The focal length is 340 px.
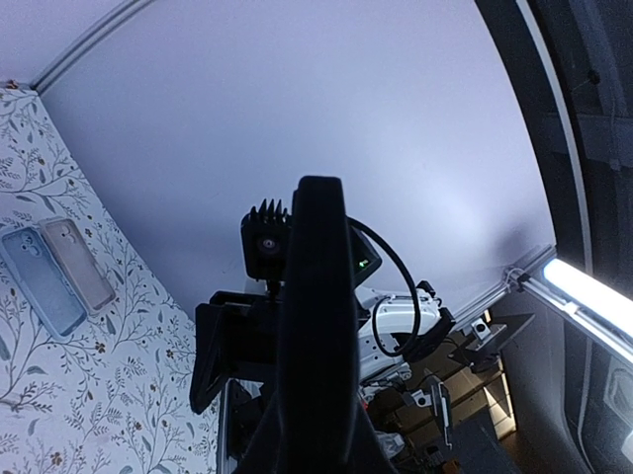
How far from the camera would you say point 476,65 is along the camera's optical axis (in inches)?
25.67

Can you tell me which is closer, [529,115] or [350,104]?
[350,104]

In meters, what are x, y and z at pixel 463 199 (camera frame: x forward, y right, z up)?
(0.744, 0.355, 0.077)

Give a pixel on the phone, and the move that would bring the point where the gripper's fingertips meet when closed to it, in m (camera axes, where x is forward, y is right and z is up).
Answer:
[45,282], offset (0.231, -0.334, -0.011)

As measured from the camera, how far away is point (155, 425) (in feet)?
1.241

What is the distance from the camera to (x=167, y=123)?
0.589 m

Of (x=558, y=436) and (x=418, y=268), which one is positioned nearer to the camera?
(x=418, y=268)

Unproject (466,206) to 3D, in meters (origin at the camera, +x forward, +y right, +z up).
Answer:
(0.750, 0.366, 0.061)

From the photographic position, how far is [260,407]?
1.920 feet

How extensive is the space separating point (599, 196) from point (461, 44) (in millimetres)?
2218

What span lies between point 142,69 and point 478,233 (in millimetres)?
844

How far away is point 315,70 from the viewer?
606 mm

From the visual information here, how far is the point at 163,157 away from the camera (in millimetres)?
606

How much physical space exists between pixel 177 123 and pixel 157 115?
0.045m

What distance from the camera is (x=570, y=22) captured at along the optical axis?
1433 mm

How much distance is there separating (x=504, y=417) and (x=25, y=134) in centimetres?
670.9

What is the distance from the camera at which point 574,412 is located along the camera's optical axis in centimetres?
315.3

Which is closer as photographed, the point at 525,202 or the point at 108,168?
the point at 108,168
